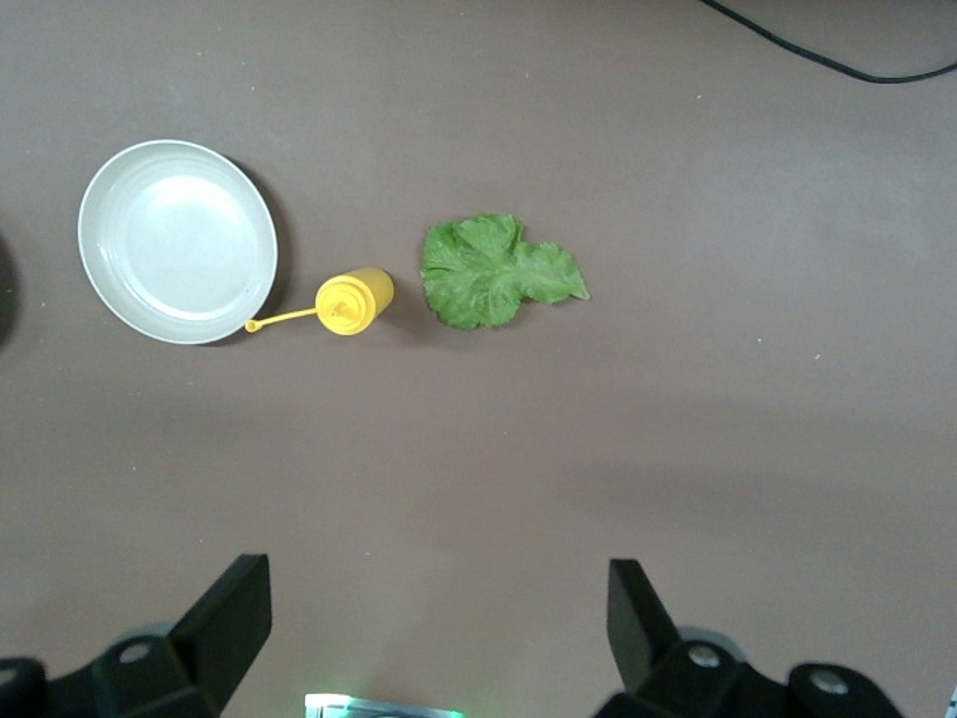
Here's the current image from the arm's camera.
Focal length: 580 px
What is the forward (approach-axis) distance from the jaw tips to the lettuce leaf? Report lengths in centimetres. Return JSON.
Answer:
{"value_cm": 43.3}
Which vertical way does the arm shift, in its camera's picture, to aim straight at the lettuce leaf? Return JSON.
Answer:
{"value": "up"}
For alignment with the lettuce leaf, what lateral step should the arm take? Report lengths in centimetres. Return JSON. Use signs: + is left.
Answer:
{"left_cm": -1.3}
